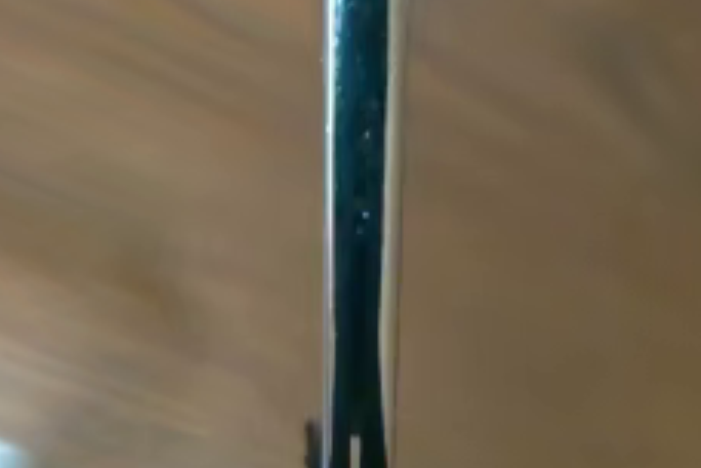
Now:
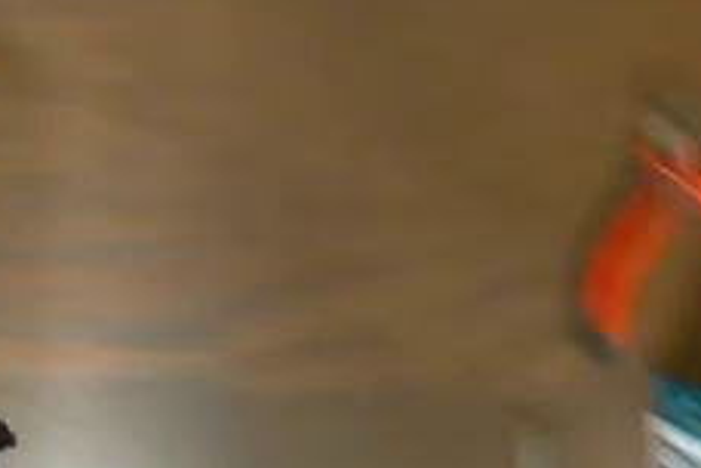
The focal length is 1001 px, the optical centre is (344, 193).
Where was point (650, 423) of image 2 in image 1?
out of view
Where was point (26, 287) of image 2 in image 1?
out of view
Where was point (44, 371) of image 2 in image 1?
out of view
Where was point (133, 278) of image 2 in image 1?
out of view
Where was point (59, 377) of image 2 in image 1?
out of view
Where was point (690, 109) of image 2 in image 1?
out of view
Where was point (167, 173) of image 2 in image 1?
out of view
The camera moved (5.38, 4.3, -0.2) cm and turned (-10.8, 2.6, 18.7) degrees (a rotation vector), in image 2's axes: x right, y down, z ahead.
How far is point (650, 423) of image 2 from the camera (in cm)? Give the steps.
In image 1: out of view, so can't triangulate
Depth by eye ≈ 39.1 cm
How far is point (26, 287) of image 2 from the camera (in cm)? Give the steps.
In image 1: out of view, so can't triangulate
Depth by eye ≈ 36.9 cm
